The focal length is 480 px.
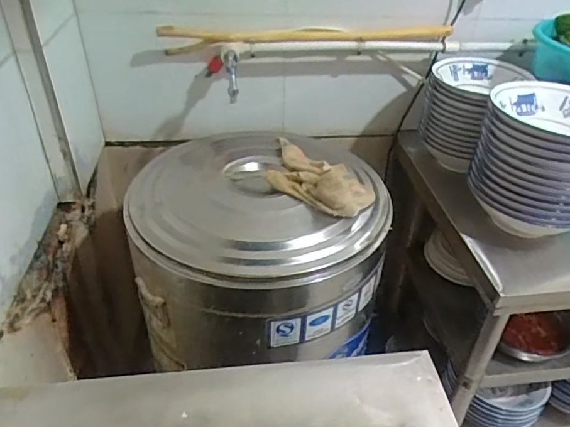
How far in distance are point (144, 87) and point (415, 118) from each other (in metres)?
0.683

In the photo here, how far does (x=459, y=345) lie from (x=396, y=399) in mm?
599

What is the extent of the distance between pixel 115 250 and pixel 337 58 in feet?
2.256

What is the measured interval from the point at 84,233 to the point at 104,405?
1.808 ft

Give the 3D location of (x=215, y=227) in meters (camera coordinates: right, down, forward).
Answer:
(-0.109, 0.022, 0.766)

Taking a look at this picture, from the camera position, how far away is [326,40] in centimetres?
99.9

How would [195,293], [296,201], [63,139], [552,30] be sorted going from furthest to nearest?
[552,30] → [63,139] → [296,201] → [195,293]

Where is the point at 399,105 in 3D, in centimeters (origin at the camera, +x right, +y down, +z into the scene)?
(29.3, -27.8, 121.7)

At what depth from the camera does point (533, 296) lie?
2.636 ft

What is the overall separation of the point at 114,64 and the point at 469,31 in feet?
2.615

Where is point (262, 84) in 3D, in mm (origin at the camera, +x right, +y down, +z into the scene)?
(-51, -294, 1096)

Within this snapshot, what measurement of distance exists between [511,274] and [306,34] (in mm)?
608

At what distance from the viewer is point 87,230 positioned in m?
1.050

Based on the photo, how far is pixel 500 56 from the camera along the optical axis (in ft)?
3.682

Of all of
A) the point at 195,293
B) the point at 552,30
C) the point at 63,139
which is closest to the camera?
the point at 195,293

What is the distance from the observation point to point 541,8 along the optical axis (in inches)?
43.35

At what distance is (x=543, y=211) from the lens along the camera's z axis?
2.730 feet

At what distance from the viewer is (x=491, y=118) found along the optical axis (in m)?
0.871

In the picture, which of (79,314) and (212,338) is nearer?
(212,338)

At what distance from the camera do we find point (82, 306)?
107.5 centimetres

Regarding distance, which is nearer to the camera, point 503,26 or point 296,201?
point 296,201

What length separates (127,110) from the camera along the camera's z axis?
123.1 centimetres
